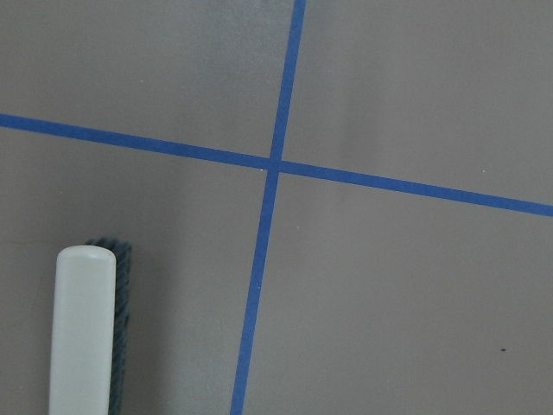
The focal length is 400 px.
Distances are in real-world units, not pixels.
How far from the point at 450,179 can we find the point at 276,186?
155mm

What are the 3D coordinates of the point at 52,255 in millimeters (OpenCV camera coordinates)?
(-177, 39, 313)

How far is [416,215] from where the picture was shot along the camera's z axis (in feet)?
1.15

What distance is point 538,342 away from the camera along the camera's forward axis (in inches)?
14.28

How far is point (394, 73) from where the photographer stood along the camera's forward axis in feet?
1.14

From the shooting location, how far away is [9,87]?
30.8cm

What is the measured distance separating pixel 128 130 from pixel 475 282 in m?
0.32

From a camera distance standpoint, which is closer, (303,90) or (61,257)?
(61,257)

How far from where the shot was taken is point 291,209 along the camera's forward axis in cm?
33.6

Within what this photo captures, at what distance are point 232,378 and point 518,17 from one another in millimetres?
406

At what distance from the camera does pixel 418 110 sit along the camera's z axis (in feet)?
1.15

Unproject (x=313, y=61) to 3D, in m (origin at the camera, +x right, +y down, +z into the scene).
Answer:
(0.030, -0.122, 0.338)

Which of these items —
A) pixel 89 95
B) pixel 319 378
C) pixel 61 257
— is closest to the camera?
pixel 61 257

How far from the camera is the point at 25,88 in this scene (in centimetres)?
31.0

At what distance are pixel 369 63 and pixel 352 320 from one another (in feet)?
0.72

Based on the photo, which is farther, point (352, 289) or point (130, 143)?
point (352, 289)

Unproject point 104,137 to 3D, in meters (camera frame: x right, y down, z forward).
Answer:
(-0.137, -0.054, 0.317)

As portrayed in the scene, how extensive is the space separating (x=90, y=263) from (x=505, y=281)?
1.129ft

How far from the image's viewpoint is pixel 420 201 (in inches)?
13.76

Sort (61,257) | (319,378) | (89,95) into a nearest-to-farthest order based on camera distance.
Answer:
(61,257), (89,95), (319,378)

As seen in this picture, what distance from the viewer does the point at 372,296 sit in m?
0.34

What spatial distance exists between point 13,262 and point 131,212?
0.319 ft
